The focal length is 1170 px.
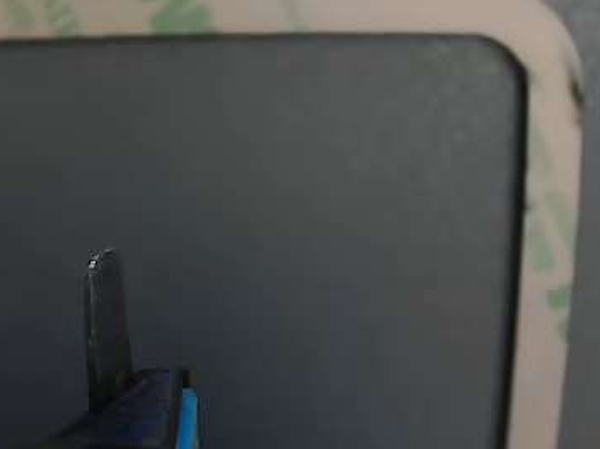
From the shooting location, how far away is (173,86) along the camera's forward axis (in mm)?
222

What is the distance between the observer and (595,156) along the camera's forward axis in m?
0.226

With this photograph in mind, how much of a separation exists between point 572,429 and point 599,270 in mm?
38

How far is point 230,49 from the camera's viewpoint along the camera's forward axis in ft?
0.723

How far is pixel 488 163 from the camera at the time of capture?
0.228m

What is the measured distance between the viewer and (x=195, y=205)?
231 mm

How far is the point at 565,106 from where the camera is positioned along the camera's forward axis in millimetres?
221

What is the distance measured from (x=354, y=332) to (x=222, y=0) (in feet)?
0.243

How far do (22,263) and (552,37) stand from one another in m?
0.116

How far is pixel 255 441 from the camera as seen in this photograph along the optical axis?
249 millimetres

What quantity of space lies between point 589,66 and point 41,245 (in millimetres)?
116

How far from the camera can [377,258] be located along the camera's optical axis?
0.235 meters

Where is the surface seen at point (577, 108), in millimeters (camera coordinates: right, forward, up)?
(55, 222, 23)

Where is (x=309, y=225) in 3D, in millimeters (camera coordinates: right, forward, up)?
(2, 232, 0)

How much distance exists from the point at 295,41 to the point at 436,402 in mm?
83

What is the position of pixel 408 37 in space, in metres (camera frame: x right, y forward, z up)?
(0.021, 0.219, 0.036)

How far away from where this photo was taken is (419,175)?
0.750ft
